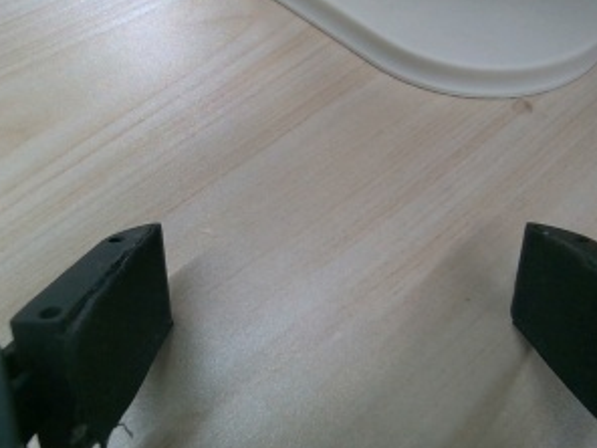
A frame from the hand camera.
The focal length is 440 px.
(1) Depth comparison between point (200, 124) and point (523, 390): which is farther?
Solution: point (200, 124)
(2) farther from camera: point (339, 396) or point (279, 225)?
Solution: point (279, 225)
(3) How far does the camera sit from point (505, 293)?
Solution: roughly 11.1 cm
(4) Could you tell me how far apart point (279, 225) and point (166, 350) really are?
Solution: roughly 4.3 cm
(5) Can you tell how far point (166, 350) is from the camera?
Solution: roughly 10.4 cm
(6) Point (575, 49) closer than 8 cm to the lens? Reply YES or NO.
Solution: NO
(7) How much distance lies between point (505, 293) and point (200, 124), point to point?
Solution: roughly 9.9 cm
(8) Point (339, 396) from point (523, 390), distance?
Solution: roughly 4.2 cm
